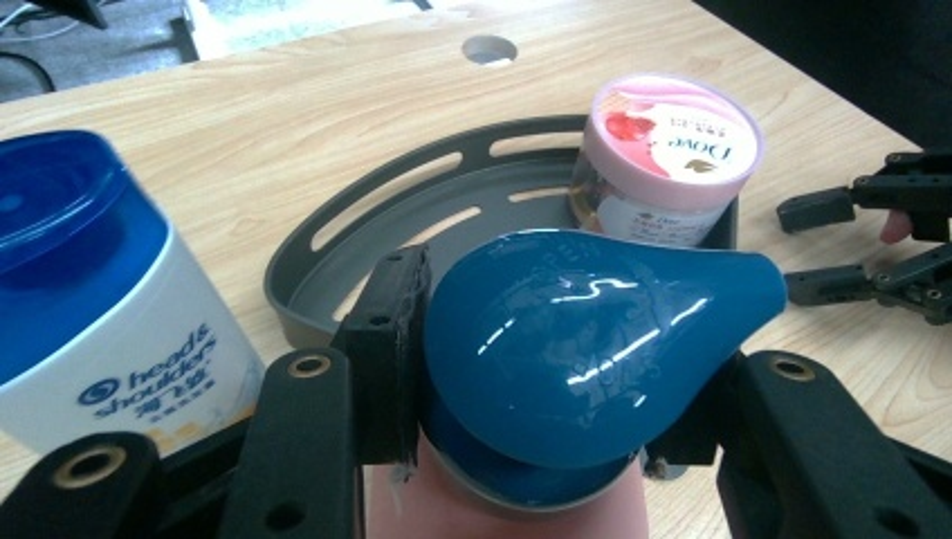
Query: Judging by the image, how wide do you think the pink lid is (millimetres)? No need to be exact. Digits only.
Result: 88
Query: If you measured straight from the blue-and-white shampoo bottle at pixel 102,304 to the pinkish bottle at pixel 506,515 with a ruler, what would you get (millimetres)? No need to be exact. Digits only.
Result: 94
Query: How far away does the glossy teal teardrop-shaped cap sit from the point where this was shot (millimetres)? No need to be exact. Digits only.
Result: 71
